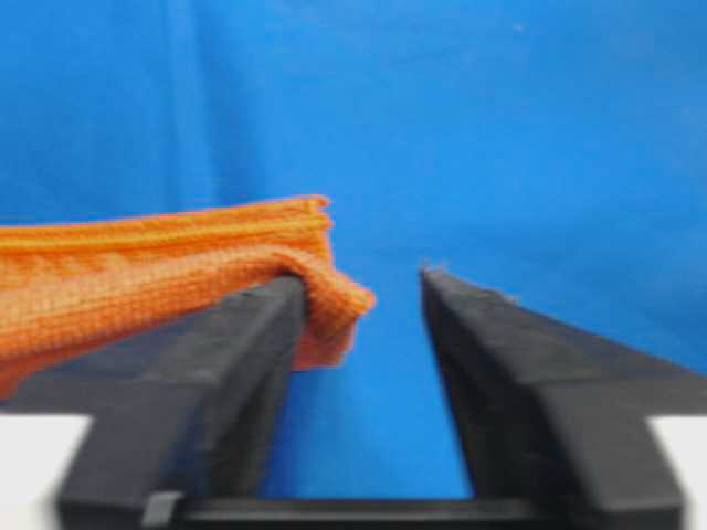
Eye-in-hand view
Prompt: Can you tell if point (316, 368) is closer to the camera than point (53, 113)?
[A] No [B] Yes
Response: [B]

Prompt: Distance from camera: which is greater, point (390, 246) or point (641, 86)?
[A] point (390, 246) [B] point (641, 86)
Response: [B]

Prompt: What distance is point (277, 157) from the camera at?
[A] 27 centimeters [B] 18 centimeters
Response: [A]

Prompt: Give me the range from the camera to point (252, 34).
[A] 30 centimeters [B] 123 centimeters [C] 61 centimeters
Response: [A]

